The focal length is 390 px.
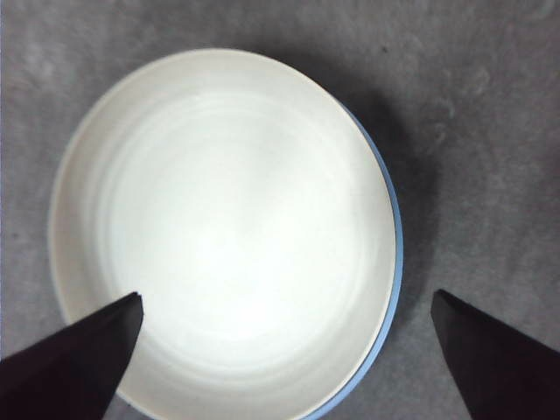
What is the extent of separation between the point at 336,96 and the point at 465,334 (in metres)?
0.152

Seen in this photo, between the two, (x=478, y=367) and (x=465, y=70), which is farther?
(x=465, y=70)

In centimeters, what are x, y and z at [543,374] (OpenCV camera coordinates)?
(4.9, 3.2, 7.6)

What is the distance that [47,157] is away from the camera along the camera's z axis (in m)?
0.303

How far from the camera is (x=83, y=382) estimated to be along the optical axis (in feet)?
0.307

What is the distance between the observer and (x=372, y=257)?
0.643 ft

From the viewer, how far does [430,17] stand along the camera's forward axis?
0.657ft

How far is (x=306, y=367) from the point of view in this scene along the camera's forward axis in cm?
21.0

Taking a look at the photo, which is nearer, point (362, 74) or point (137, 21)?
point (362, 74)

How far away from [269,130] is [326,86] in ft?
0.133

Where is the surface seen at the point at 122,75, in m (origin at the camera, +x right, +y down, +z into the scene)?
(-0.115, -0.093, 0.278)

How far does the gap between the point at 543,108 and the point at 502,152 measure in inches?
1.00

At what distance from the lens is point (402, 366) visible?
0.657 feet

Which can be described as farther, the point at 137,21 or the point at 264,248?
the point at 137,21

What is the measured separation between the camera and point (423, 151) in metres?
0.199

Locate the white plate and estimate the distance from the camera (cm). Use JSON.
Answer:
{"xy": [227, 236], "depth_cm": 23.7}

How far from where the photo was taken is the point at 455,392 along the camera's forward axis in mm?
190

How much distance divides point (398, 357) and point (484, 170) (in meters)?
0.102
